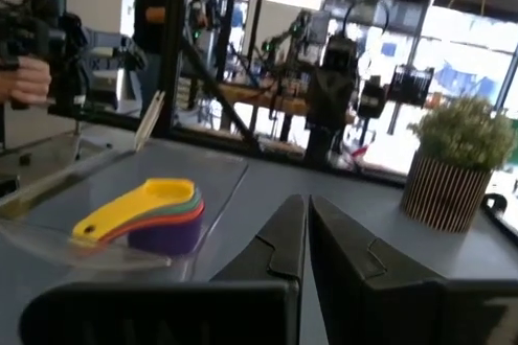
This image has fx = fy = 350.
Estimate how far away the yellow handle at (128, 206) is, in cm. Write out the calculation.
Actual size: about 12.5 cm
Edge pixels: (74, 231), (190, 180)
Size in the image = sqrt((190 - 74)^2 + (231 - 180)^2) = 127 px
Depth = focal length * actual size / size in the image = 350 * 12.5 / 127 = 34.4 cm
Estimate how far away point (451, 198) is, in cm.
58.3
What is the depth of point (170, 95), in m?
0.756
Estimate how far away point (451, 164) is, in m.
0.577
